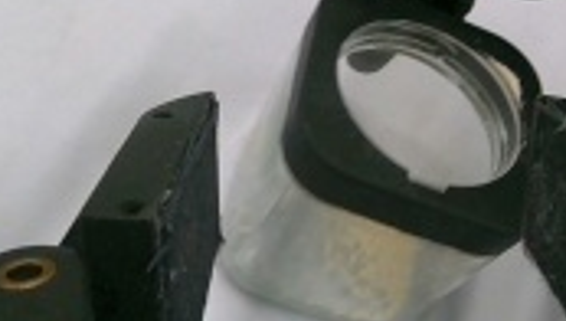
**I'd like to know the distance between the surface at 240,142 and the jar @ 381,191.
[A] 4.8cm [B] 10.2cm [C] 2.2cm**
B

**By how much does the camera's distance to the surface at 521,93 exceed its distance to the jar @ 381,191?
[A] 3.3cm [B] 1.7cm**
A

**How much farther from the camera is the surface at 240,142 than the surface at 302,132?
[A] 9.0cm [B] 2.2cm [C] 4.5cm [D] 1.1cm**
A

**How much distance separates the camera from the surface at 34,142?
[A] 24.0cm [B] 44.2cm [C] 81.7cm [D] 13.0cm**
A

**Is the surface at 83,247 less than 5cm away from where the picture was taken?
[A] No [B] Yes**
A

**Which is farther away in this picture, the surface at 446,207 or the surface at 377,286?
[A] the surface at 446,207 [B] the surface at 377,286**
B

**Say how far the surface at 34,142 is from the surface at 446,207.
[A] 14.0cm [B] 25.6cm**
A

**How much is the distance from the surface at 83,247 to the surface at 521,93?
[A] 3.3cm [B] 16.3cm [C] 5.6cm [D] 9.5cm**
B

